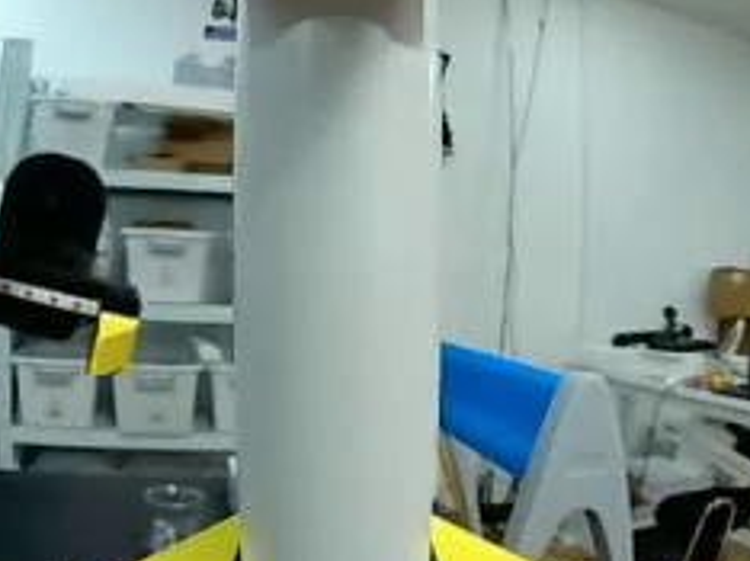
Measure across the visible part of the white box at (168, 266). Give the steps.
True size ≈ 25.8 cm
Edges: (129, 266), (209, 266)
Apparent size = 209 − 129 = 80 px
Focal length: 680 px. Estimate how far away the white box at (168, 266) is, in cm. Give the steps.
Depth = focal length × true size / apparent size = 680 × 25.8 / 80 = 219.3 cm
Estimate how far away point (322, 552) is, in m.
0.075
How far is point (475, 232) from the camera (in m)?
2.909
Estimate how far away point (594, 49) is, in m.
3.099
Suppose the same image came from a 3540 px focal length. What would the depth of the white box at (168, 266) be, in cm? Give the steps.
Depth = focal length × true size / apparent size = 3540 × 25.8 / 80 = 1141.7 cm
